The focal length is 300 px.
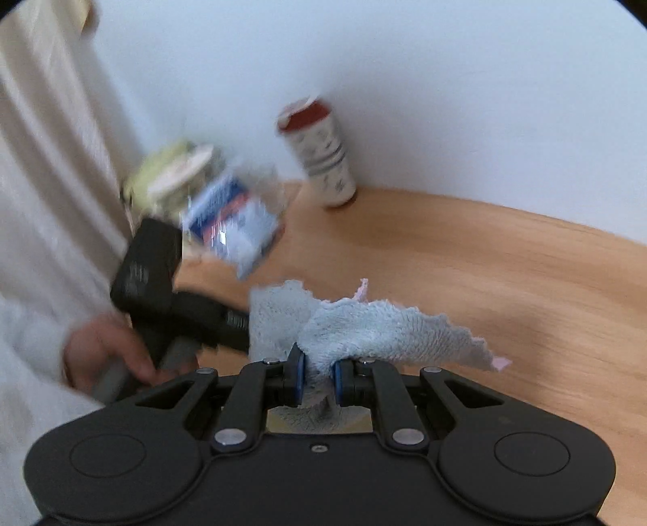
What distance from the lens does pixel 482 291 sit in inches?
10.51

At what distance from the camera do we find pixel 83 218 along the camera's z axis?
769 millimetres

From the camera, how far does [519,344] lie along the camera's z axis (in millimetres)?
215

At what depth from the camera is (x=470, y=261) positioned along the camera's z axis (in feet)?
0.971

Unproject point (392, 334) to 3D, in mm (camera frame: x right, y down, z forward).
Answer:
(28, 20, 113)

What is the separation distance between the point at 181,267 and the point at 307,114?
1.201ft

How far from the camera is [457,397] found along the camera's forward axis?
77mm

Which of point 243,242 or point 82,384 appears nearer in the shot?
point 82,384

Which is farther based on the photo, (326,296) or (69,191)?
(69,191)

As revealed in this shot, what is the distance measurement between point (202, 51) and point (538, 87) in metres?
0.627

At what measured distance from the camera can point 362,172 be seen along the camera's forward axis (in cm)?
50.3

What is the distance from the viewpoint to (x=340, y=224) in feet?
1.416

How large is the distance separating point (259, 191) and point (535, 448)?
505 millimetres

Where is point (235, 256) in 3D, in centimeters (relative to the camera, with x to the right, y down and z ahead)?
(-13.4, -4.1, 47.0)

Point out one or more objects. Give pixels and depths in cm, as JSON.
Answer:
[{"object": "patterned cup", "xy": [323, 158], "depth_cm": 44.6}, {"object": "blurred packet", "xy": [230, 218], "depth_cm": 45.8}]

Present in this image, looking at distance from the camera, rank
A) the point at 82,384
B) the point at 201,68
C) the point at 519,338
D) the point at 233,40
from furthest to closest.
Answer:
the point at 201,68 → the point at 233,40 → the point at 519,338 → the point at 82,384

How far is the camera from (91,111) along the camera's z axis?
2.183ft

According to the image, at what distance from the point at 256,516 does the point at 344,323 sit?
0.289ft
